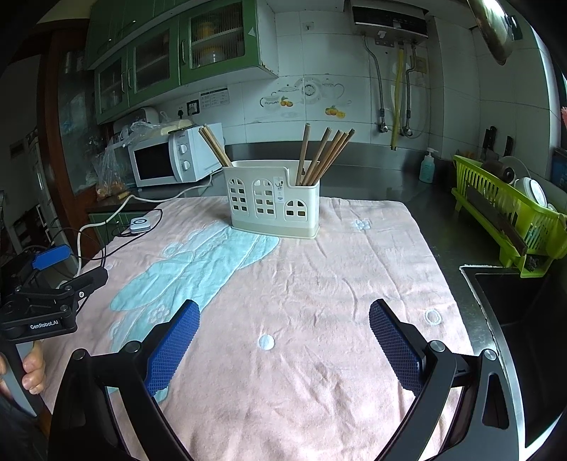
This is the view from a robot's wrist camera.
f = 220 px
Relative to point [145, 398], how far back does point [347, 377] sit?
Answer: 15.3 centimetres
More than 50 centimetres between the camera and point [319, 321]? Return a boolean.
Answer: false
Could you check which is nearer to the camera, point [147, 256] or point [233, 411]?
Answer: point [233, 411]
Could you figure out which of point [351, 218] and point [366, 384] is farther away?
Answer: point [351, 218]
